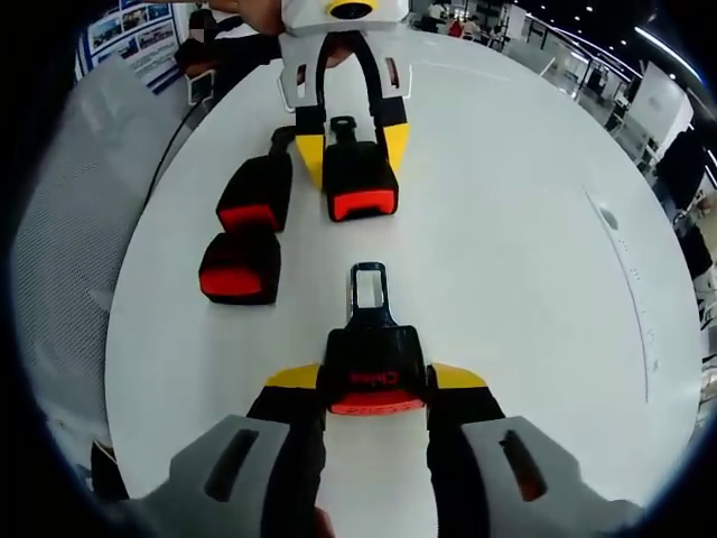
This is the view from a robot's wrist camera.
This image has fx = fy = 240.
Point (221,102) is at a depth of 12.6 inches.
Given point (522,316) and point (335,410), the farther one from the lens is point (522,316).
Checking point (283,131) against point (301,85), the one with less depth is point (301,85).
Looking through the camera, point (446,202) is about 7.7 inches away.
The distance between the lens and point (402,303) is 6.0 inches.
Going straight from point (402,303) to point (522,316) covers 3.8 inches.
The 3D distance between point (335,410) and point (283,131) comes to 10.3 inches.
